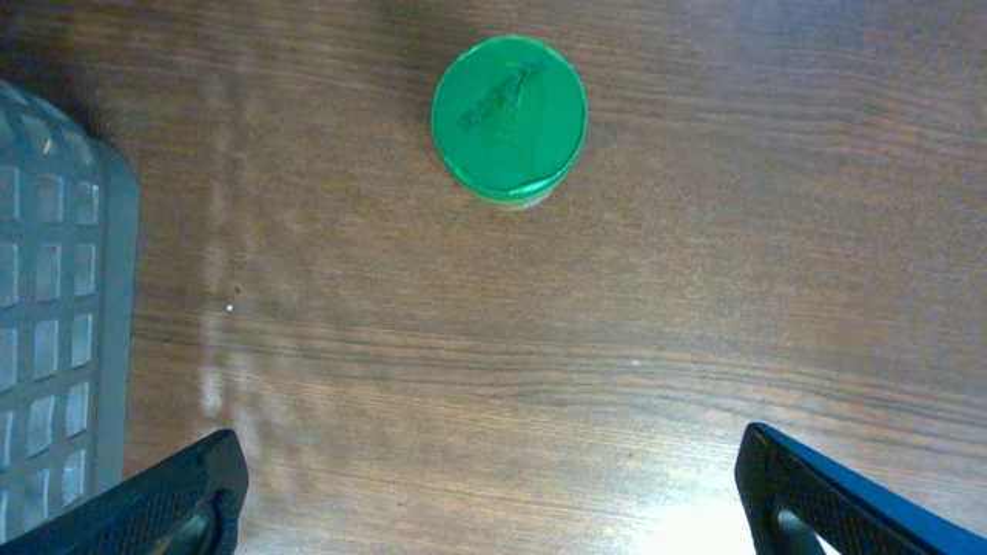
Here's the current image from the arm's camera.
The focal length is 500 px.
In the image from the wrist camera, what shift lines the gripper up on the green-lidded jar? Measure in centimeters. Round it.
right: 1 cm and up: 4 cm

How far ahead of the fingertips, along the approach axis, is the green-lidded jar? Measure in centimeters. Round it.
15 cm

